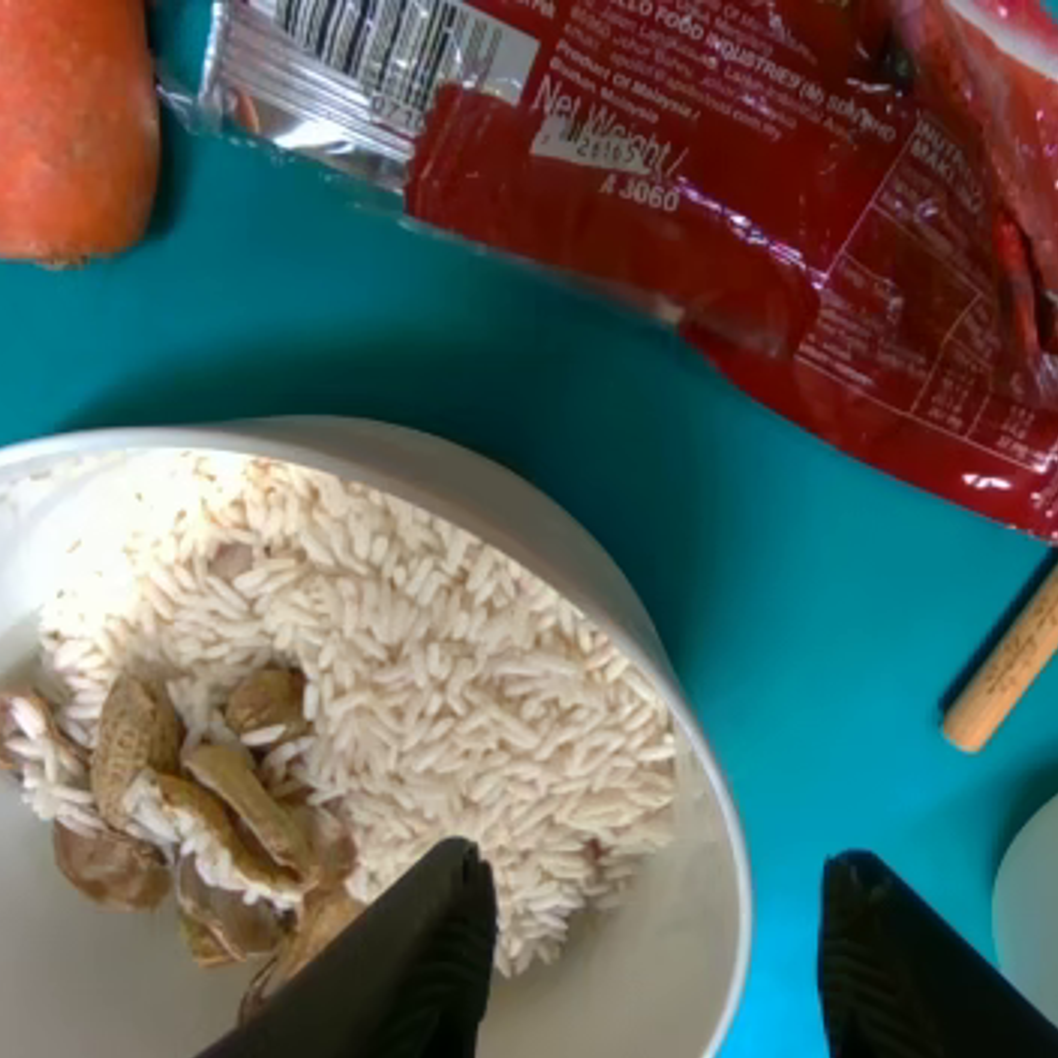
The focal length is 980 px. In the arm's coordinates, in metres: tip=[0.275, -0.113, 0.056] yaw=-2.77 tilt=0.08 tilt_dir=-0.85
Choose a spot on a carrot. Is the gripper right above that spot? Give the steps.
Carrot: at (4, 79)
Spot straight below the gripper: (664, 618)
Gap right in the image: about -0.069 m
Gap up in the image: about 0.074 m
Image right, in the arm's axes = (cos(yaw), sin(yaw)) = (cos(-2.77), sin(-2.77)) = (-0.932, -0.363)
Image up, in the arm's axes = (-sin(yaw), cos(yaw)) = (0.363, -0.932)
Move = gap right * image right + gap up * image up = -0.069 * (-0.932, -0.363) + 0.074 * (0.363, -0.932) = (0.091, -0.044) m
Goal = tip + move = (0.275, -0.113) + (0.091, -0.044) = (0.366, -0.157) m
Length of the move = sqrt(0.091^2 + (-0.044)^2) = 0.101 m
Lined up (within 0.02 m)? 0.101 >= 0.02, so no
